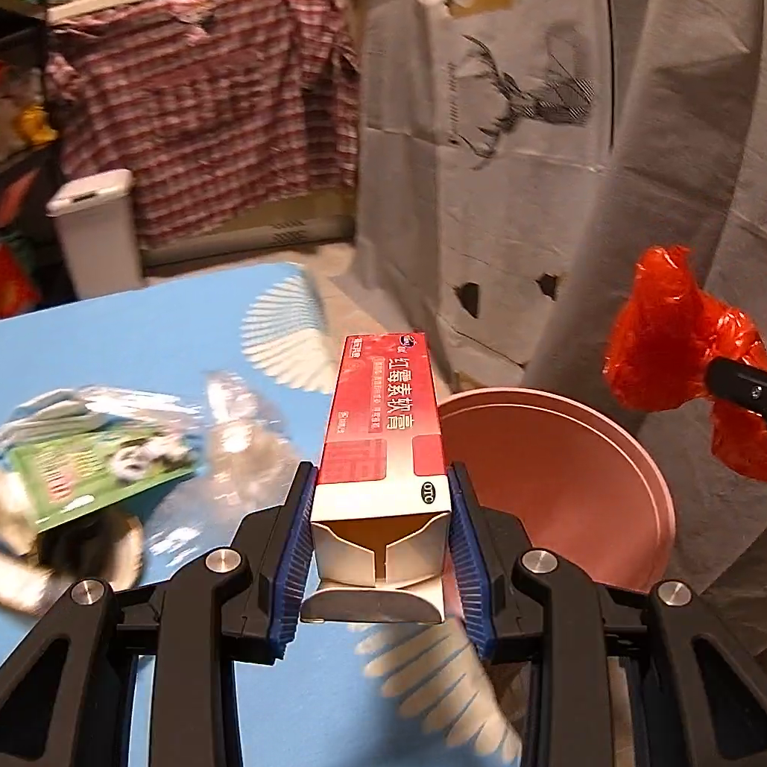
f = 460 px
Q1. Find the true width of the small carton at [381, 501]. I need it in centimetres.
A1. 3.1 cm

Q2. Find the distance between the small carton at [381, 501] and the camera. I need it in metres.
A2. 0.100 m

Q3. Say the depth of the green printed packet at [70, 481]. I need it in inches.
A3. 9.1 in

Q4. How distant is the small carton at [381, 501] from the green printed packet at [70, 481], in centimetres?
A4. 23.9 cm

